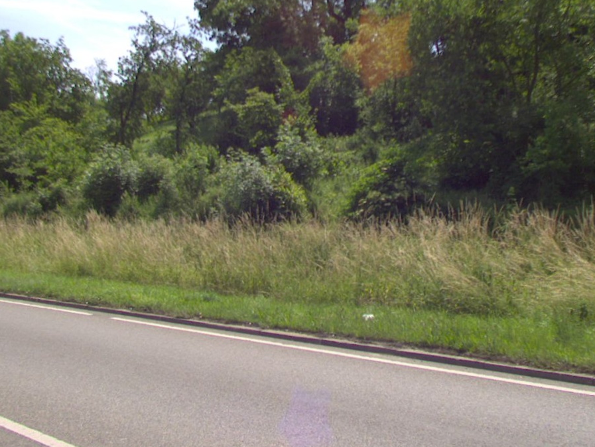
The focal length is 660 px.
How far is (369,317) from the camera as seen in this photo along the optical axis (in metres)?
8.60

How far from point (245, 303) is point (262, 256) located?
7.55 feet

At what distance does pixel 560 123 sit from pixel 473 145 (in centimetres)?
306

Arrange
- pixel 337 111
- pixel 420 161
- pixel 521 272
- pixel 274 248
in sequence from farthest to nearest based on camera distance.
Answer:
pixel 337 111, pixel 420 161, pixel 274 248, pixel 521 272

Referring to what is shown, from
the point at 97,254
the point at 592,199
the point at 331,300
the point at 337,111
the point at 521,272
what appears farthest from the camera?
the point at 337,111

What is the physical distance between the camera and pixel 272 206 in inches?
1031

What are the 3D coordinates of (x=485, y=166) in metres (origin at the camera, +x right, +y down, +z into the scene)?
(7.41, -2.20, 26.56)

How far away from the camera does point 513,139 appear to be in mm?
27204

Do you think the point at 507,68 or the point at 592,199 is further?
the point at 507,68

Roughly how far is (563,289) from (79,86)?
2085 inches

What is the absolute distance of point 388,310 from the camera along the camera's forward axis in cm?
937

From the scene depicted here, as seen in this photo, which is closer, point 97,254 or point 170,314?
point 170,314

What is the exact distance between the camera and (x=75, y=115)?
180 ft

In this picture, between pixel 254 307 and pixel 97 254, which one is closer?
pixel 254 307

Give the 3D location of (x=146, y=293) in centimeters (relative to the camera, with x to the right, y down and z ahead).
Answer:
(-255, 115, 1107)

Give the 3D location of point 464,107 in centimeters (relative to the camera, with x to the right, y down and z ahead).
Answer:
(630, -428, 2531)

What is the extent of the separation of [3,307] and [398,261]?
23.1ft

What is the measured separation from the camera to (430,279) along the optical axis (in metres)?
10.1

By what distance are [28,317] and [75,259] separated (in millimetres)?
4935

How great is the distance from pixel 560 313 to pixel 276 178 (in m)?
20.1

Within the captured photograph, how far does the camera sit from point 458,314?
909cm

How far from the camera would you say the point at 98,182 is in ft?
101

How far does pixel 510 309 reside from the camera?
8.74 m
